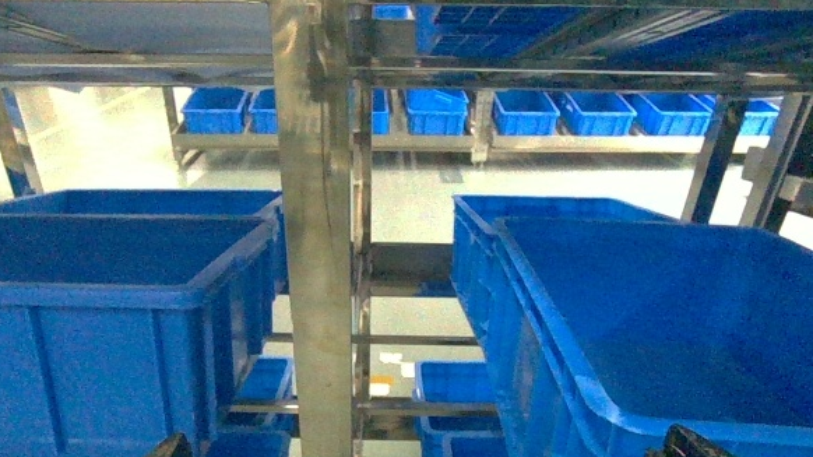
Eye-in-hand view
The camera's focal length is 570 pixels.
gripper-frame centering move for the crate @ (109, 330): Left by 22.6 cm, then down by 17.7 cm.
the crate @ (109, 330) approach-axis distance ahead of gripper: 31.3 cm.
